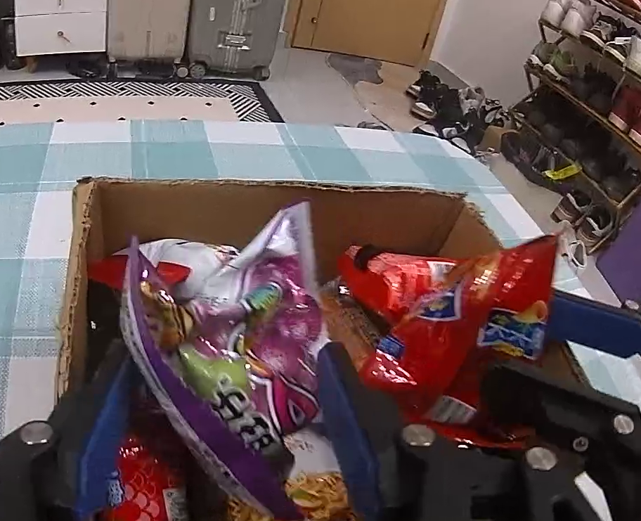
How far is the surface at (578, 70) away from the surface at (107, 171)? A string stretched from the surface at (578, 70) to the surface at (107, 171) would measure 205.6cm.
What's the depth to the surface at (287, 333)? The scene depth at the surface at (287, 333) is 13.8cm.
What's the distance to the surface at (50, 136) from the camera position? The camera is separated from the surface at (50, 136) by 37.7cm.
